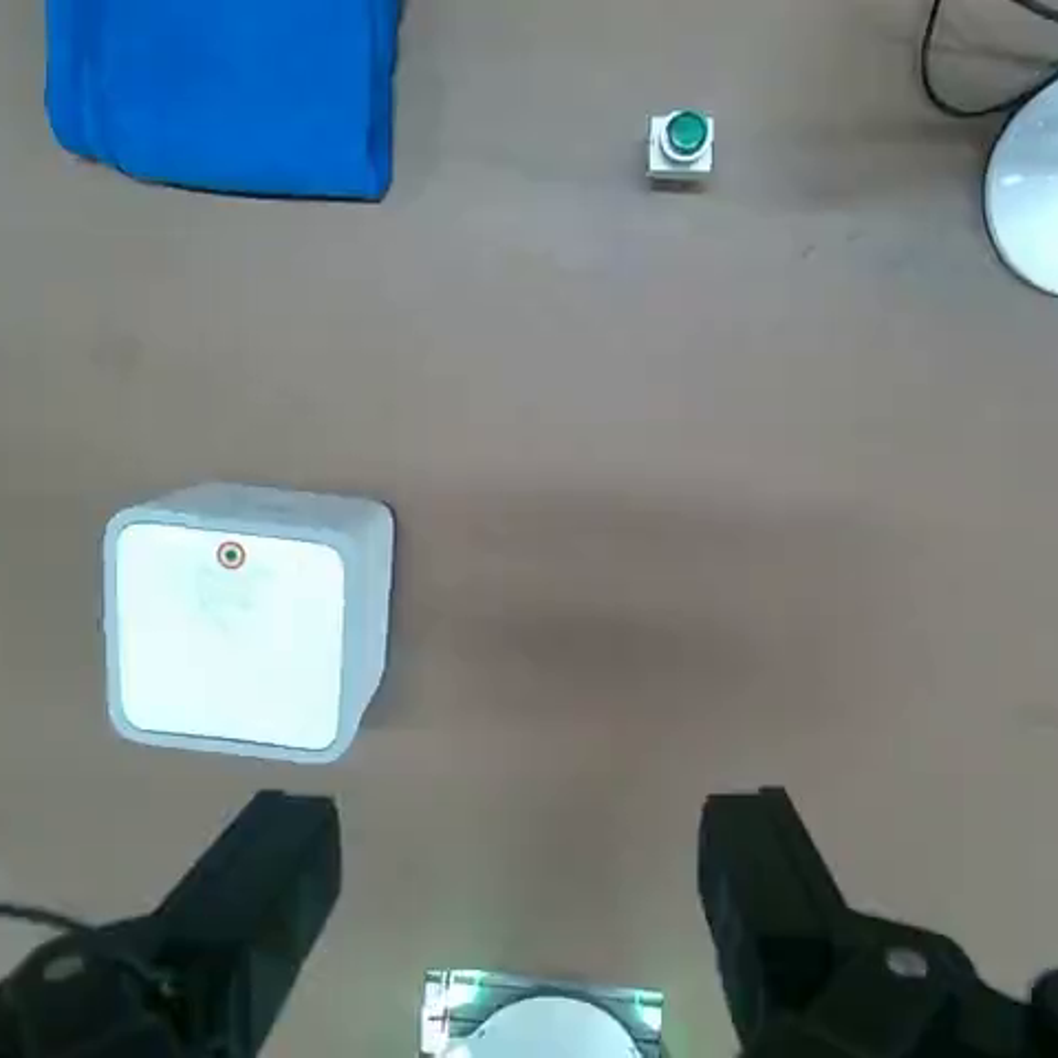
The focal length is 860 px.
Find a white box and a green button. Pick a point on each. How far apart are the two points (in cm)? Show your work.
White box: at (232, 629), depth ≈ 50.2 cm
Green button: at (684, 139), depth ≈ 47.5 cm
Offset across the image ≈ 38.2 cm
Depth offset = 50.2 − 47.5 = 2.7 cm
Distance = √(offset across the image² + depth offset²) = √(38.2² + 2.7²) = 38.3 cm
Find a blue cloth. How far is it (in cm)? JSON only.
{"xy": [223, 89], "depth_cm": 51.1}
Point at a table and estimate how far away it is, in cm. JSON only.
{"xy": [794, 530], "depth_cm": 60.4}
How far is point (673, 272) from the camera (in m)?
0.562
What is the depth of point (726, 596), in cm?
61.7
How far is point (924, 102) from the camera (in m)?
0.535
